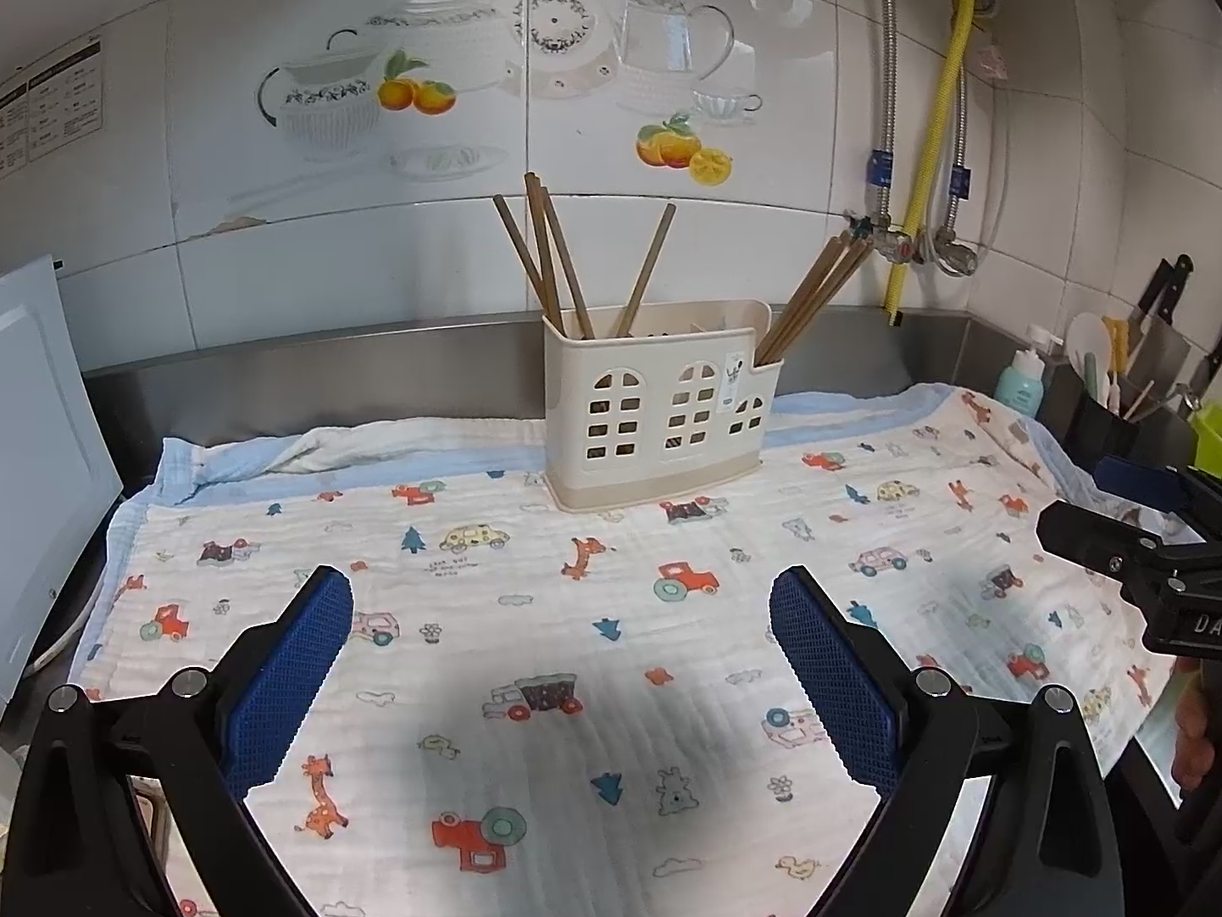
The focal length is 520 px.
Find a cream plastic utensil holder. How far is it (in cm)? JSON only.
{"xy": [661, 413], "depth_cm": 37.5}
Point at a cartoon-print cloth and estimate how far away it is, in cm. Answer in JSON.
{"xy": [562, 745], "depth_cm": 23.4}
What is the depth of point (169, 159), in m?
0.321
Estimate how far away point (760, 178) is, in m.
0.455
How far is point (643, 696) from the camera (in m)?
0.260
